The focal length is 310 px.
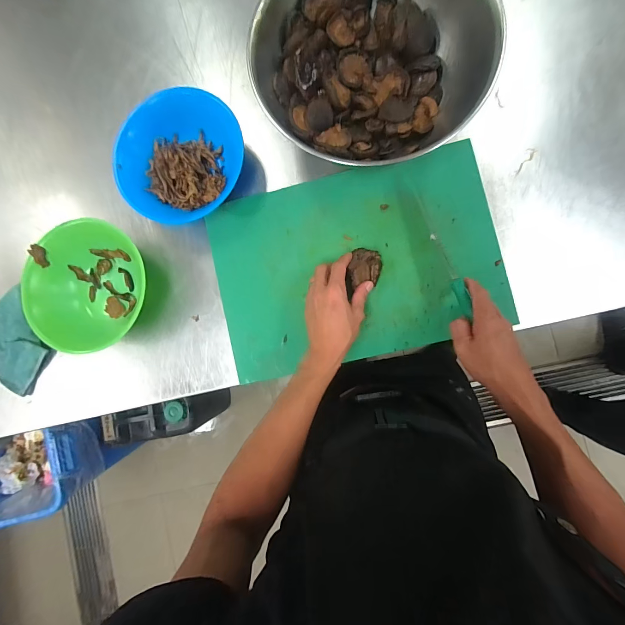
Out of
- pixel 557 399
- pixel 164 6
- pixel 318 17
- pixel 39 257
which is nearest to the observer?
pixel 318 17

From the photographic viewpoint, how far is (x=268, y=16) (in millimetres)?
436

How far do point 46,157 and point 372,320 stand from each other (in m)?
0.70

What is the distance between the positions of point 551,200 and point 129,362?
0.77 m

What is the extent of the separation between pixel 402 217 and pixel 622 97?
397 millimetres

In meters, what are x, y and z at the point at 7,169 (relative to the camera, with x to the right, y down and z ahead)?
(-0.596, -0.279, 0.613)

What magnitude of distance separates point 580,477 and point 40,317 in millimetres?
783

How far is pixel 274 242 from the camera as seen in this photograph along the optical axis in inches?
21.13

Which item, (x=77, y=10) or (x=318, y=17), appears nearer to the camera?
(x=318, y=17)

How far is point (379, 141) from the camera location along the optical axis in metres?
0.48

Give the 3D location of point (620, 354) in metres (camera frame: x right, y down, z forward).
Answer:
(1.205, 0.163, 1.228)

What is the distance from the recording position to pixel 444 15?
1.483 feet

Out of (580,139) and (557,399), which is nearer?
(580,139)

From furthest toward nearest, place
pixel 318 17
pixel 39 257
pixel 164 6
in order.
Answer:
pixel 164 6
pixel 39 257
pixel 318 17

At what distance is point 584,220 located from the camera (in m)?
0.51

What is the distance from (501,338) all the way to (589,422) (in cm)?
98.0

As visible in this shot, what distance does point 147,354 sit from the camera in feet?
1.85

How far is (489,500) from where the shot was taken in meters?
0.22

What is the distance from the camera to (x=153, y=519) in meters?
1.38

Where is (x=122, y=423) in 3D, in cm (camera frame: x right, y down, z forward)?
(-63.9, 37.4, 105.3)

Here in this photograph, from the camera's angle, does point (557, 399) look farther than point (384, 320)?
Yes

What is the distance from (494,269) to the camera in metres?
0.49

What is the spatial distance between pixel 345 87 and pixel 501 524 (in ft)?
1.88
